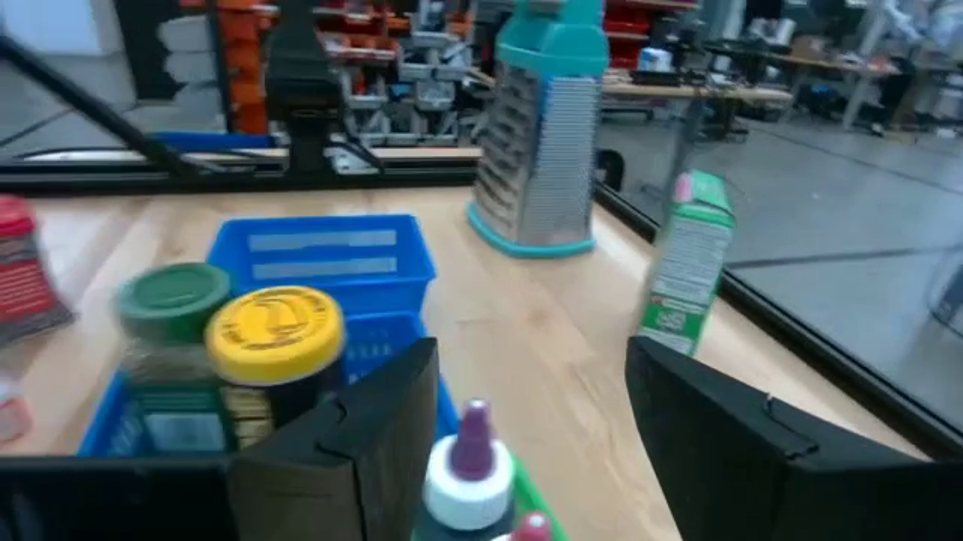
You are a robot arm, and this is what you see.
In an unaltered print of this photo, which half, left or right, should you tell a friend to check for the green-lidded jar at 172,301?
Left
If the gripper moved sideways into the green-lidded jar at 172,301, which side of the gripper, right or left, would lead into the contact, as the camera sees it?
Left
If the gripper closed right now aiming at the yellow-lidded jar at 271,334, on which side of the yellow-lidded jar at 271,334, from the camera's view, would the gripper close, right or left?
Right
